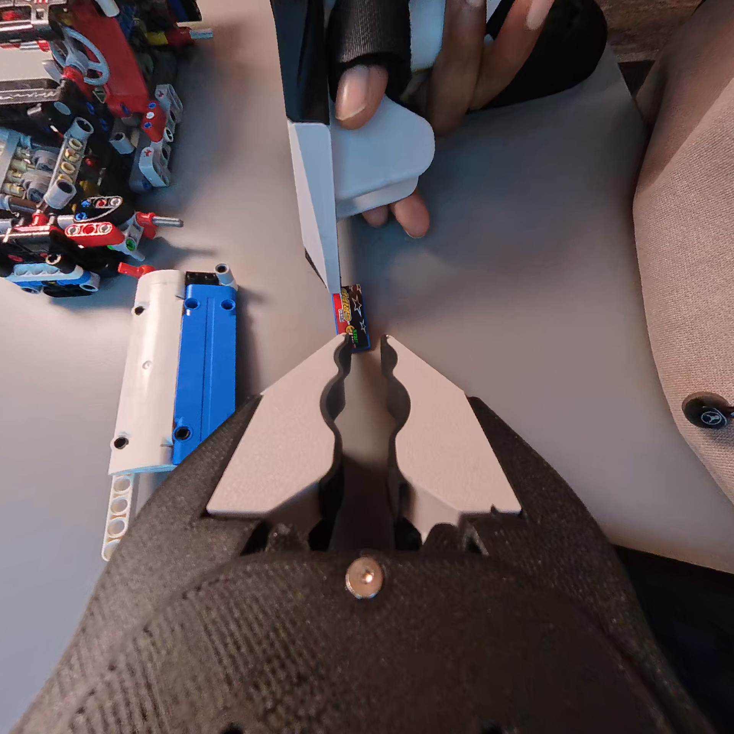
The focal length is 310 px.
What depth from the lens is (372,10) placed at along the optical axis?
10.0 cm

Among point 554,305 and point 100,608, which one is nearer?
point 100,608

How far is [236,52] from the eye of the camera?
228mm

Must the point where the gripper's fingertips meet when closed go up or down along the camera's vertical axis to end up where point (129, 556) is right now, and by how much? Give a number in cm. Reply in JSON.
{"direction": "down", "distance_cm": 4.9}

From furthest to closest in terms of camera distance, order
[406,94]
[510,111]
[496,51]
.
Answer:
[510,111] > [406,94] > [496,51]

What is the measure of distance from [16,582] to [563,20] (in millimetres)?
418

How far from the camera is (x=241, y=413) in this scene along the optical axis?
8.8 cm

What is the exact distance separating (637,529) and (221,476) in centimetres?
16.5

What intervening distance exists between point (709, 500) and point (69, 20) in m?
0.391

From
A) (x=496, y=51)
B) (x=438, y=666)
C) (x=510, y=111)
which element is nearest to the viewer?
(x=438, y=666)

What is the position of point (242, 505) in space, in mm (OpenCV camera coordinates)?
(-26, 29, 64)

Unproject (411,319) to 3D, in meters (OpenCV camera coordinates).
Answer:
(0.024, -0.025, 0.163)

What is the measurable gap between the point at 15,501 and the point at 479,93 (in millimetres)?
297

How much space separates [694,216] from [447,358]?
0.380ft

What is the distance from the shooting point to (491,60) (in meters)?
0.142

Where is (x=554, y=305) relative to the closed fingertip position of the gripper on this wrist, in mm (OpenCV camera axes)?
(98, -18, 9)

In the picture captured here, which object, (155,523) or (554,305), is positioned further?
(554,305)

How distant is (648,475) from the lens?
0.446 ft

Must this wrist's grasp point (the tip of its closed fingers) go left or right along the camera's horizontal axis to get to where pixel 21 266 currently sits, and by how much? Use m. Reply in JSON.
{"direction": "left", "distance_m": 0.175}

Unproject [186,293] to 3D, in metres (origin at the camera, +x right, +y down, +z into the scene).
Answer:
(-0.091, -0.037, 0.156)

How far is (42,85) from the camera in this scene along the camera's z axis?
14.7 centimetres

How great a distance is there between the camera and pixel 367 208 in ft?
0.516

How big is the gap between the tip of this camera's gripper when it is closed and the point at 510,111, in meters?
0.186

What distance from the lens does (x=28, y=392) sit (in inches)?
6.21

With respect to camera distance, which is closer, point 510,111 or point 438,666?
point 438,666

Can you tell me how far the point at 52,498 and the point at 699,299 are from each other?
0.976 ft

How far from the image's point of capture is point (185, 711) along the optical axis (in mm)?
38
